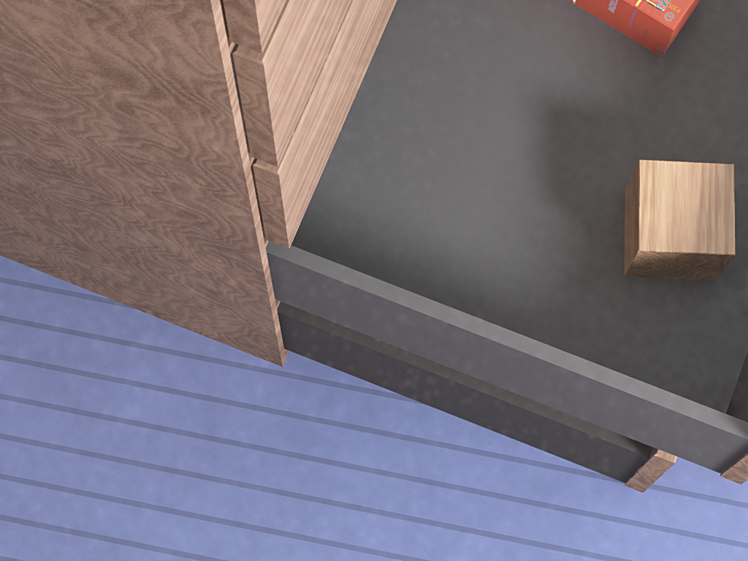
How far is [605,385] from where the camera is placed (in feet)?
2.726

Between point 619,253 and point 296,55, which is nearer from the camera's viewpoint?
point 296,55

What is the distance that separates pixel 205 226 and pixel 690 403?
0.251m

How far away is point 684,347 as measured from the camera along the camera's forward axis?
924mm

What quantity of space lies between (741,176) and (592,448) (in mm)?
176

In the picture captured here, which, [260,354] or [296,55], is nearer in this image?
[296,55]

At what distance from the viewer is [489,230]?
941 mm

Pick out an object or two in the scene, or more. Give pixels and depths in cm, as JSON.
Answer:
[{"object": "cube", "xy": [679, 220], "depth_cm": 89.0}]

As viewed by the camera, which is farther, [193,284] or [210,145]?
[193,284]

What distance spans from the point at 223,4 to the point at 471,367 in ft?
1.244

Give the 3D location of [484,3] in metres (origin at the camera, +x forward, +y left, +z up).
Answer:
(0.978, -0.064, 0.160)

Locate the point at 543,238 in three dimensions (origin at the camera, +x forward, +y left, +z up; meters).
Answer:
(0.940, -0.094, 0.023)

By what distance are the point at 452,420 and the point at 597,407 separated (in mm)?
177

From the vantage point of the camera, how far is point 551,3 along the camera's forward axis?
979 millimetres

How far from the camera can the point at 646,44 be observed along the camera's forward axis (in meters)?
0.968

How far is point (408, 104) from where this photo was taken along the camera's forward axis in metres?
0.961

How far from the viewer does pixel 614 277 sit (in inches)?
36.79

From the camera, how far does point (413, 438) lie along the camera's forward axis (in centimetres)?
103.7
